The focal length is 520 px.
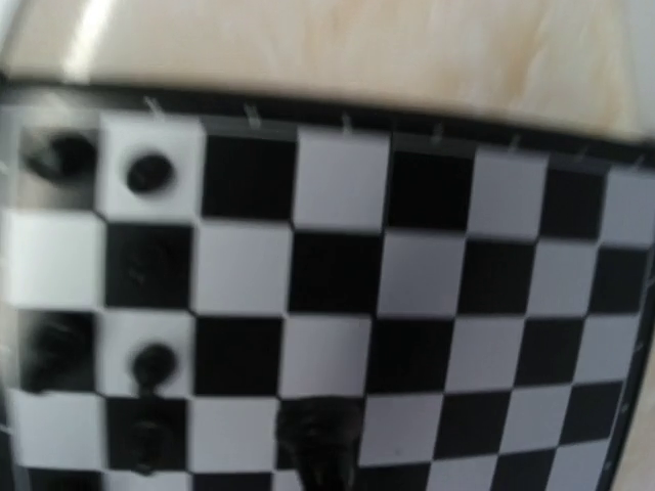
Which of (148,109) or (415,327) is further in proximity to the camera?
(415,327)

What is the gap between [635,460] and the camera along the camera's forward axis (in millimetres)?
252

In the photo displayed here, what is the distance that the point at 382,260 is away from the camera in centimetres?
17.7

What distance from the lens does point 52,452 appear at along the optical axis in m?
0.165

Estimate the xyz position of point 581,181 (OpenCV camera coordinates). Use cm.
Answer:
(10.1, -2.5, 18.9)

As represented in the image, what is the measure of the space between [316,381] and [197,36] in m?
0.126

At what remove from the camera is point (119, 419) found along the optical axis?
0.168m

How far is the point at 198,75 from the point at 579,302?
0.558ft

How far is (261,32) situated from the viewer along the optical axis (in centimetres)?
17.1

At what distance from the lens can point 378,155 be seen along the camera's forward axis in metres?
0.171

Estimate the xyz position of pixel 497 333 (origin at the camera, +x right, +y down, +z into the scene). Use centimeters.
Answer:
(6.7, 3.4, 19.3)

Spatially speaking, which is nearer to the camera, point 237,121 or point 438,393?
point 237,121

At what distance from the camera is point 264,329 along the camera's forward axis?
0.173 meters

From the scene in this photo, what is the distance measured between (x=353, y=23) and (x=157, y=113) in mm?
76

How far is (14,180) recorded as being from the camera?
0.149m

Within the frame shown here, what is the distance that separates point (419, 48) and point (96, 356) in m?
0.156

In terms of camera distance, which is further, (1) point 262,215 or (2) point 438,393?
(2) point 438,393

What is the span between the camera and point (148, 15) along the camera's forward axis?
16.2 centimetres

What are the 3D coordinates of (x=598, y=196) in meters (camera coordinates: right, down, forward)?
(0.109, -0.019, 0.192)

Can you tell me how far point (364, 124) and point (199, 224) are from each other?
6.3cm

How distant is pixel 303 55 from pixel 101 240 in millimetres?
92
